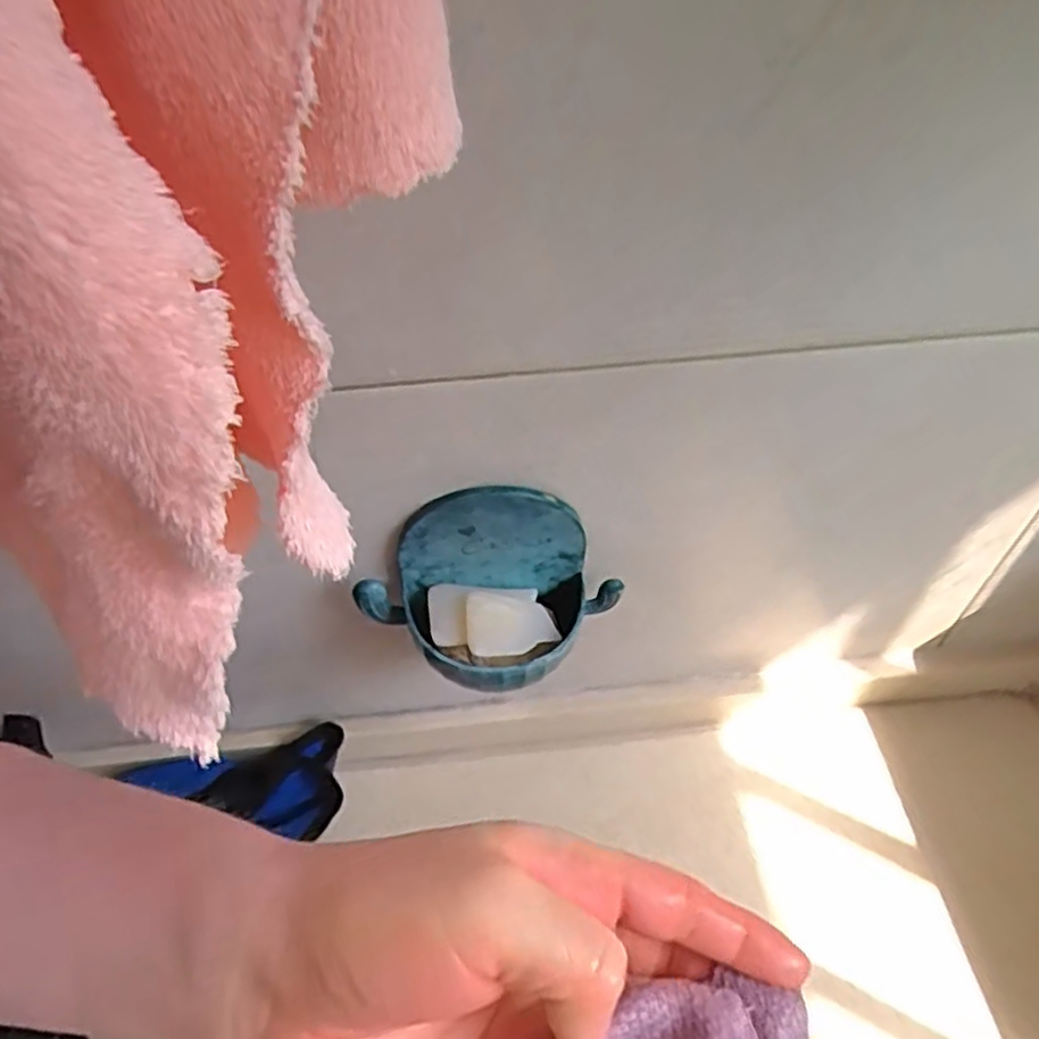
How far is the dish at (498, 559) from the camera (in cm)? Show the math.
Edge pixels: (569, 504), (424, 658)
Physical size ≈ 10.1 cm
Size in pixels = sqrt((569 - 424)^2 + (658 - 504)^2) = 212 px
Focal length ≈ 800 px
Distance = focal length * physical size / size in pixels = 800 * 10.1 / 212 = 38.1 cm
